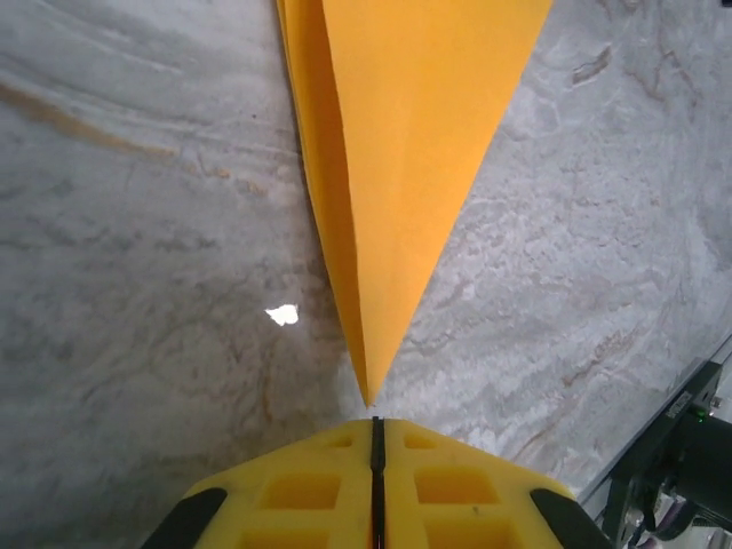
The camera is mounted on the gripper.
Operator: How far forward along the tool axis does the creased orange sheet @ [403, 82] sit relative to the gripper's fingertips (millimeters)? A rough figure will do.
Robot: 18mm more.
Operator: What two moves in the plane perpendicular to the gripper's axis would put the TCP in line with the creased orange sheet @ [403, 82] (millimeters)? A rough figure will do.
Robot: The offset is 4mm right and 68mm up.
